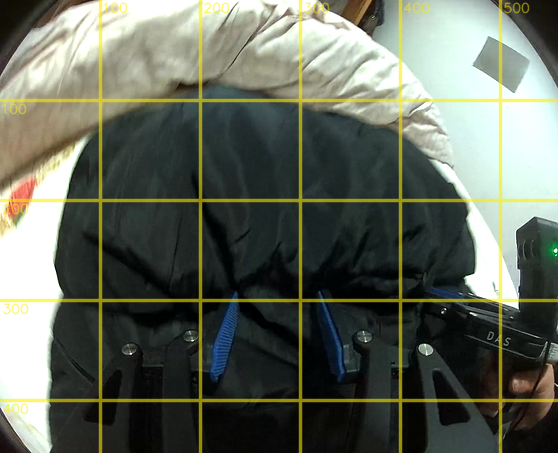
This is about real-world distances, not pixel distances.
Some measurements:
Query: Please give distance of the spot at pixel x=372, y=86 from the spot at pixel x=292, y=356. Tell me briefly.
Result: About 51.1 cm apart.
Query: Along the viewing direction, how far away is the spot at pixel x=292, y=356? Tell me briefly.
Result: Close to 11.1 cm.
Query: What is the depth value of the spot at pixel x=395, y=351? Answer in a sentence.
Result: Its depth is about 6.8 cm.
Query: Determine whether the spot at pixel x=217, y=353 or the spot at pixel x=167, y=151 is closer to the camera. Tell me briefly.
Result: The spot at pixel x=217, y=353.
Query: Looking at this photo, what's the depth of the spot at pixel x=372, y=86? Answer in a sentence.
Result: The depth is 34.7 cm.
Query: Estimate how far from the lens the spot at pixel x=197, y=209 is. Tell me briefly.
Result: About 10.7 cm.
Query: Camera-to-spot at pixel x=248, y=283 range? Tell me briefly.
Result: Somewhere near 11.3 cm.
